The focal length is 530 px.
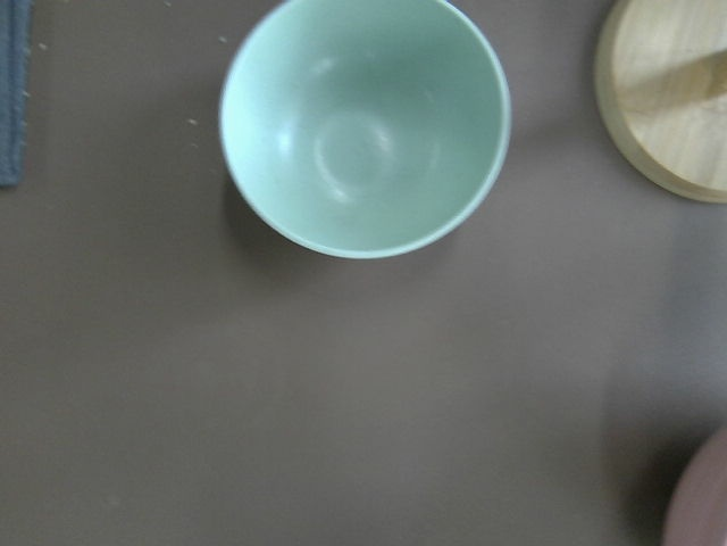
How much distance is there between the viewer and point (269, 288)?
29.8cm

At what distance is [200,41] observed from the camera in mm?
303

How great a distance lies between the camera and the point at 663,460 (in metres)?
0.30

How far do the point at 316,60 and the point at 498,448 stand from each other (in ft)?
0.77

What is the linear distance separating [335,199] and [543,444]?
0.18 metres

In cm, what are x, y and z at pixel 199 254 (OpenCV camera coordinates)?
(-9.4, -1.0, 29.9)

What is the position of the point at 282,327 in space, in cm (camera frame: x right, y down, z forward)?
(-4.7, 3.2, 29.8)

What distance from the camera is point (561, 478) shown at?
0.30 m

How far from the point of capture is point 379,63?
0.28m

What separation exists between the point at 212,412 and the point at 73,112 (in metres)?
0.19

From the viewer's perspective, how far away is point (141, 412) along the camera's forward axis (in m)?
0.29

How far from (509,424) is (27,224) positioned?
0.969ft

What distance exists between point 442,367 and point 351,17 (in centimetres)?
19.1

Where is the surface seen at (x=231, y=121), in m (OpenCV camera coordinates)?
(-0.064, -0.072, 0.252)

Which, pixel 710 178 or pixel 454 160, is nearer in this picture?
pixel 454 160

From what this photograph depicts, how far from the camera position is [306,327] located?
29.8 cm

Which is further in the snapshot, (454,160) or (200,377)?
(200,377)

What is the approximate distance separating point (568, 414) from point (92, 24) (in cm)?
35.3

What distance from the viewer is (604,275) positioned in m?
0.30

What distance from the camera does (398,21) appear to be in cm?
25.9
